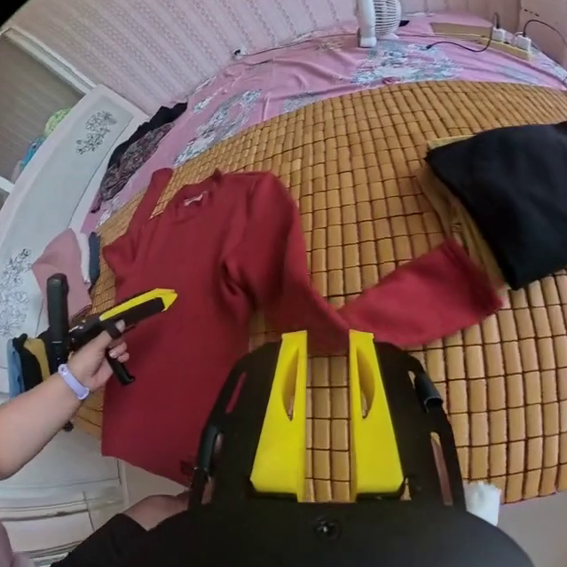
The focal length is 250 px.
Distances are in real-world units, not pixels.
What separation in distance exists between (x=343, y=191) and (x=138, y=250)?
0.53 m

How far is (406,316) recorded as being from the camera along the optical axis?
26.9cm

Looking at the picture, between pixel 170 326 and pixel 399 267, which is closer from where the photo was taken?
pixel 399 267

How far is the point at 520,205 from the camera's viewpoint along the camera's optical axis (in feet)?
0.66

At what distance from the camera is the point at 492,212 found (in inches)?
8.94

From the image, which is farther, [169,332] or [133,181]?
[133,181]

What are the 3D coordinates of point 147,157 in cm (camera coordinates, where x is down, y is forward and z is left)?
(-62.4, 107.7, 66.7)

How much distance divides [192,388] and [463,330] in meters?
0.42

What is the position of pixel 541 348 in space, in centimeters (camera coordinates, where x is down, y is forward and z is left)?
(6.2, 18.7, -30.9)

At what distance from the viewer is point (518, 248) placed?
200 mm

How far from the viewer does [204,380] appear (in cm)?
38.7

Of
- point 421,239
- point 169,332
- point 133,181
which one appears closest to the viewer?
point 421,239

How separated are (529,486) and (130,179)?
1597 millimetres

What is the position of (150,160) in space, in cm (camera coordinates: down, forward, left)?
(-58.9, 104.7, 63.0)

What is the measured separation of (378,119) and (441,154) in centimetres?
24.0

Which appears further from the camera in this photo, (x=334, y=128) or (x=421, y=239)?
(x=334, y=128)

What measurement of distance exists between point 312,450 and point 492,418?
0.23 meters

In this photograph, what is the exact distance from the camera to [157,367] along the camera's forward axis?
17.69 inches

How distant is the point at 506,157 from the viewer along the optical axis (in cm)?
22.5

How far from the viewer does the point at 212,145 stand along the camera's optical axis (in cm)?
74.8

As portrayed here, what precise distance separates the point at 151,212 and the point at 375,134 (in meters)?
0.68

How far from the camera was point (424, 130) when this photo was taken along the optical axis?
0.40 metres

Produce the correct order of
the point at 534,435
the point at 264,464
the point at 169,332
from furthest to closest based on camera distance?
the point at 169,332 > the point at 534,435 > the point at 264,464
